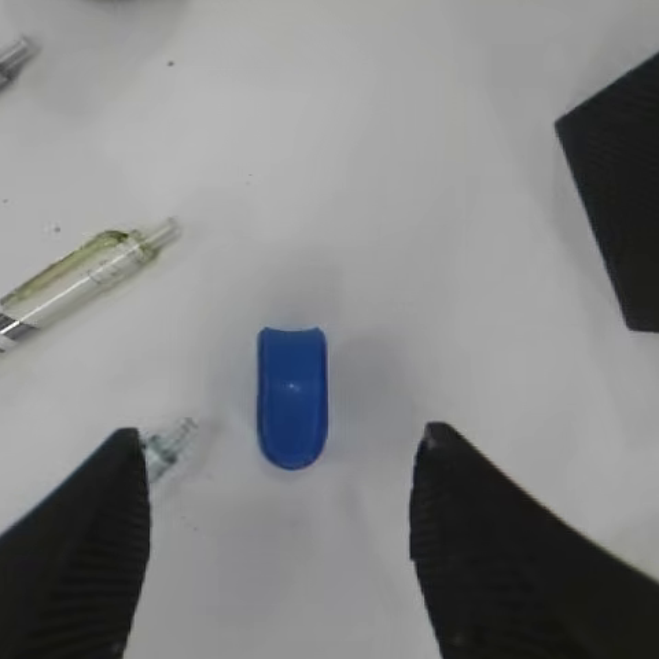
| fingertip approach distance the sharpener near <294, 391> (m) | 0.06 |
